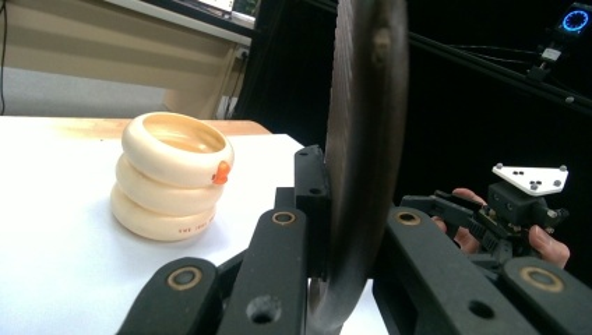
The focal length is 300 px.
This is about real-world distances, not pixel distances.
(1) What is the direct line distance between pixel <415, 229> and pixel <560, 261>? Reply in plain English.
Solution: Pixel <415, 229> and pixel <560, 261> sit about 12.6 inches from each other.
(2) Determine the distance from pixel <175, 88> to pixel <497, 52>. Reply in plain English.
Solution: The segment joining pixel <175, 88> and pixel <497, 52> has a length of 60.9 inches.
(3) What's the 3D distance pixel <233, 117> to pixel <154, 98>? Reply in plain English.
Solution: A string stretched from pixel <233, 117> to pixel <154, 98> would measure 31.4 inches.
(4) How far does the camera sit from pixel <99, 226>? Reply in plain English.
Solution: The distance from the camera to pixel <99, 226> is 11.0 inches.
(5) So how far away from us is pixel <233, 117> in this picture? Reply in plain English.
Solution: Seen from the camera, pixel <233, 117> lies at a depth of 65.4 inches.
(6) Which of pixel <560, 261> and pixel <154, 98> is the camera farther from? Reply in plain English.
Solution: Of the pair pixel <560, 261> and pixel <154, 98>, the one farther out is pixel <154, 98>.
(7) Which of these is closer to the viewer: pixel <175, 88> or pixel <497, 52>? Reply in plain English.
Solution: In the comparison between pixel <175, 88> and pixel <497, 52>, the closer to the camera is pixel <497, 52>.
(8) For this image, determine the depth of pixel <415, 229>. Reply in plain English.
Solution: As far as I can tell, pixel <415, 229> is 2.8 inches from the camera.
